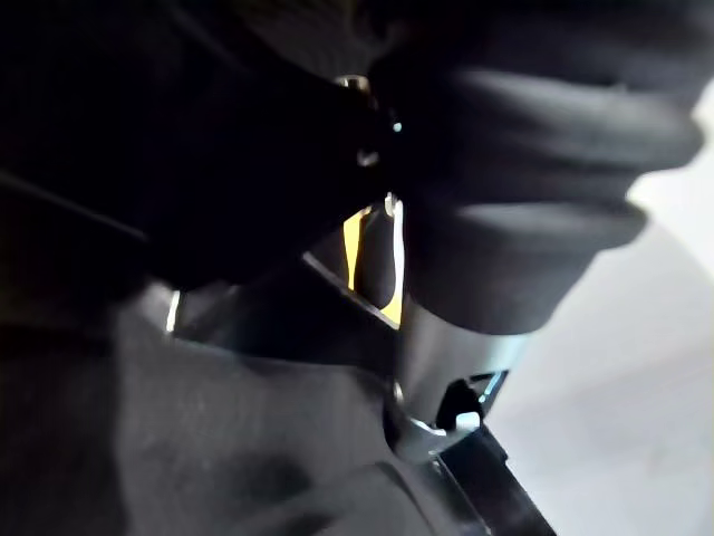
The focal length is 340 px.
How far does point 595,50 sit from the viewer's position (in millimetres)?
47

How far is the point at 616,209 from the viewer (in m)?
0.062

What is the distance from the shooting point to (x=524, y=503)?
155mm

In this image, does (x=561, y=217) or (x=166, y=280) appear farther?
(x=166, y=280)

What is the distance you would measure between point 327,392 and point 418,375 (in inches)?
2.22

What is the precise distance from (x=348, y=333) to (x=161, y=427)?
0.067m

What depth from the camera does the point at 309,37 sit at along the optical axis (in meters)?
0.101

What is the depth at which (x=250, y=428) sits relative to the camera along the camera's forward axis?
117 mm

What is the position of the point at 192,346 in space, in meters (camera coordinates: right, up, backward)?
(-0.066, -0.027, -0.128)

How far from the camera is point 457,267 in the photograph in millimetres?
71

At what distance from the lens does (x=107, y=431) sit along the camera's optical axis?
0.095 m

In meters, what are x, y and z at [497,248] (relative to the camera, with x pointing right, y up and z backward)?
(0.026, 0.006, -0.066)

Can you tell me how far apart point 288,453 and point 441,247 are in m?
0.095

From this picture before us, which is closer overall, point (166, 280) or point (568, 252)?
point (568, 252)

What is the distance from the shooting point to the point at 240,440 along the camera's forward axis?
112mm

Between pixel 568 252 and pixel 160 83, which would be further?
pixel 160 83

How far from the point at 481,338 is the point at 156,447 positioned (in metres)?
0.097

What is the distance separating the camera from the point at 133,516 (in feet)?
0.295

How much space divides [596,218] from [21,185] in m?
0.163

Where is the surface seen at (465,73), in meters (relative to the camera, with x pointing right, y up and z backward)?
(0.016, 0.032, -0.053)

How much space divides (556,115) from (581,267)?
3.7 cm
